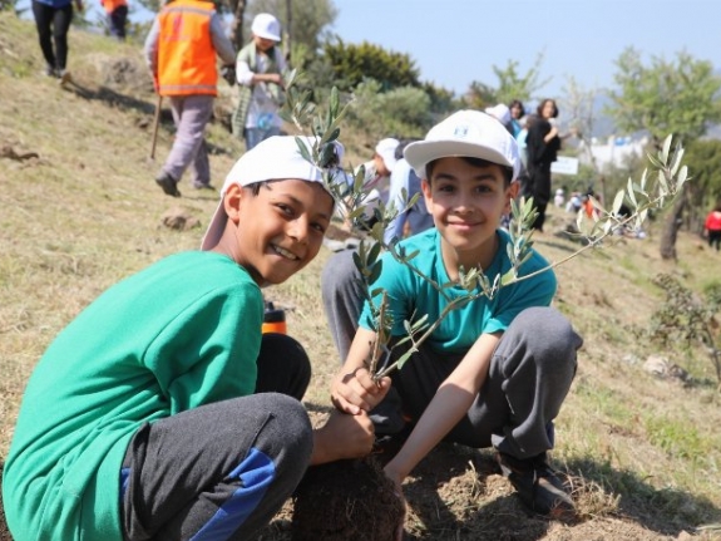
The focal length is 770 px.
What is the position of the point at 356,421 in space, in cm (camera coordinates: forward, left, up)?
(189, 1, -37)

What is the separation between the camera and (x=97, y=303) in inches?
69.9

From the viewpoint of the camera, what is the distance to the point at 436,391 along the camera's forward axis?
244 cm

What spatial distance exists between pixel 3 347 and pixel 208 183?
4731 mm

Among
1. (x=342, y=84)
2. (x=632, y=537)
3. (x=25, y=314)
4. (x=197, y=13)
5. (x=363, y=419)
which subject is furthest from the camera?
(x=342, y=84)

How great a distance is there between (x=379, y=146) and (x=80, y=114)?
4.10 metres

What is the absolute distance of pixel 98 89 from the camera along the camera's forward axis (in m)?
9.86

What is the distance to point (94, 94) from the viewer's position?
31.3ft

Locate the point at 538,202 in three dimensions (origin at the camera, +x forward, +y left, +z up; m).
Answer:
(10.35, -2.42, 0.92)

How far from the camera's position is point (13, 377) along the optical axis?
2844 mm

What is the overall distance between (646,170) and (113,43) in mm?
12009

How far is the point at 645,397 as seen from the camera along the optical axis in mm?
4749

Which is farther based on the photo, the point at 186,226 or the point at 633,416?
the point at 186,226

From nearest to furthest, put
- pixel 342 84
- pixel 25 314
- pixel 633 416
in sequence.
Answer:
pixel 25 314 → pixel 633 416 → pixel 342 84

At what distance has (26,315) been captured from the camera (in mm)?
3389

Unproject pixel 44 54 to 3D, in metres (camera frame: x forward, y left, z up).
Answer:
(8.97, 3.64, 2.48)

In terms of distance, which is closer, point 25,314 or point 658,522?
point 658,522

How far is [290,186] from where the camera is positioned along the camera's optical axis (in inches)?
74.5

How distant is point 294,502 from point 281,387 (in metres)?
0.33

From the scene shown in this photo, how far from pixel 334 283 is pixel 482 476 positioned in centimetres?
85

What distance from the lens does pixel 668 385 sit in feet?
18.1

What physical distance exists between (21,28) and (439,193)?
10.6 m

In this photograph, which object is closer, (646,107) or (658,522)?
(658,522)
